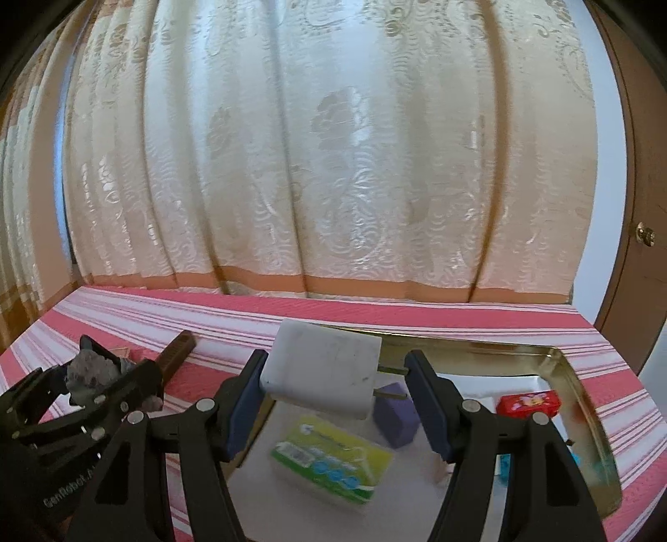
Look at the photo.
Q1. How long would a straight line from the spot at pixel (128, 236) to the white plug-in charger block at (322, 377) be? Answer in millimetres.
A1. 507 mm

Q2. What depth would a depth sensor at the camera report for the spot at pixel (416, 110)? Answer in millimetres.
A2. 277 mm

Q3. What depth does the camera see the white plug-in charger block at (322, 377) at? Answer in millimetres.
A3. 99 mm

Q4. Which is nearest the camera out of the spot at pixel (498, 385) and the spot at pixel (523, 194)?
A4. the spot at pixel (498, 385)

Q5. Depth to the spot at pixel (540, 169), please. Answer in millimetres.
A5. 257 mm

